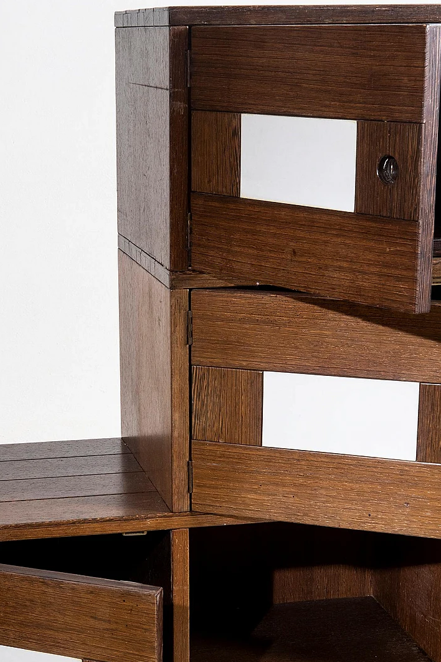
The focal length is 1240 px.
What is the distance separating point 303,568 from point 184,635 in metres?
0.55

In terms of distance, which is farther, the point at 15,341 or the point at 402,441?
the point at 15,341

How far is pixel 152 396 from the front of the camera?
2.01 m

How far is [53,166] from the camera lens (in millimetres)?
3875

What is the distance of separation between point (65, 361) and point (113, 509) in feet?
7.08

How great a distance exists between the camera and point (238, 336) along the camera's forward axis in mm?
1841

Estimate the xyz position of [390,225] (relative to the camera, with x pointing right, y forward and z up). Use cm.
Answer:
(22, 163, 13)

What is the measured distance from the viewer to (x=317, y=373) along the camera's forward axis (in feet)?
5.99

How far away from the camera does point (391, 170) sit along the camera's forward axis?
163 centimetres

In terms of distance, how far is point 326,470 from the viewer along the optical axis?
6.05 feet

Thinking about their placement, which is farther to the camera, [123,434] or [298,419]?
[123,434]

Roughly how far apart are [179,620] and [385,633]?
52 cm

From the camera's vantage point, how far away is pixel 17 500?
1.93 metres

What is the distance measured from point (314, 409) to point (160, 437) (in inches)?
10.7

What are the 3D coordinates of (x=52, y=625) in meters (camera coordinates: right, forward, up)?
(-0.24, 1.73, -0.42)

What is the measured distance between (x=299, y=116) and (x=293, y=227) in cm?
15

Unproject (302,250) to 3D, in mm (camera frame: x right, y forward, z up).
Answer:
(113, 1738, 110)

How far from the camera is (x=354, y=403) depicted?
5.99ft

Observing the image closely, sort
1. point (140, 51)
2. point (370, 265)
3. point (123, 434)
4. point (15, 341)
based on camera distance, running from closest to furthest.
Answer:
point (370, 265) → point (140, 51) → point (123, 434) → point (15, 341)

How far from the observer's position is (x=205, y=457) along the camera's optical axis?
1.88 meters

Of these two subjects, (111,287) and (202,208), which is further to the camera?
(111,287)

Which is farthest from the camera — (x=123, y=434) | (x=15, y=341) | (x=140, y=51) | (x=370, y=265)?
(x=15, y=341)

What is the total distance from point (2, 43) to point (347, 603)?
7.11ft
